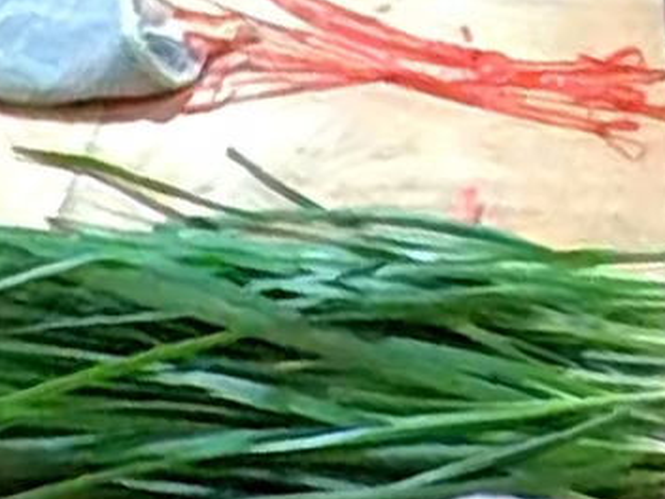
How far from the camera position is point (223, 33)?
0.82 m

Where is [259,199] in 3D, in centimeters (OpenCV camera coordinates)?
(-3.6, -2.5, 70.5)

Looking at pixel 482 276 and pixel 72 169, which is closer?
pixel 482 276

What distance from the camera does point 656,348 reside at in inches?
21.81

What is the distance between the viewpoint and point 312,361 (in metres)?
0.54

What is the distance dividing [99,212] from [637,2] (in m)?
0.39

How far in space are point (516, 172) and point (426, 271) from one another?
160 millimetres

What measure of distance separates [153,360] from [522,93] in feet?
1.00

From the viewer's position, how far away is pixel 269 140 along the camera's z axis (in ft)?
2.44

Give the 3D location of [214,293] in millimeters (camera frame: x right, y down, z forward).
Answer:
(-47, 18, 563)

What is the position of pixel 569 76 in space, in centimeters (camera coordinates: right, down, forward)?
(13.2, -9.6, 77.7)

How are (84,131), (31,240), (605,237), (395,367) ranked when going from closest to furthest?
(395,367) < (31,240) < (605,237) < (84,131)

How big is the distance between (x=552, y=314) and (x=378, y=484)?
106 millimetres

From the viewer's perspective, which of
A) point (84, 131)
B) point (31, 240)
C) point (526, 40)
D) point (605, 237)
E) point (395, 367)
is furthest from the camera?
point (526, 40)

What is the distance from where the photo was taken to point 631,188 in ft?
2.27

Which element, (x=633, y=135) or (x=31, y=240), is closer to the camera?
(x=31, y=240)

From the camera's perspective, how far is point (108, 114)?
2.524 feet

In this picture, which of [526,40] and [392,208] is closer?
[392,208]

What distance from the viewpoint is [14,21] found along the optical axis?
821 millimetres

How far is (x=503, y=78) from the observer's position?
781mm

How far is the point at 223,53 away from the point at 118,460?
32.6 centimetres

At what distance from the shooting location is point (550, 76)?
0.78m

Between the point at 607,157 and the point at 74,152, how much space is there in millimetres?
279
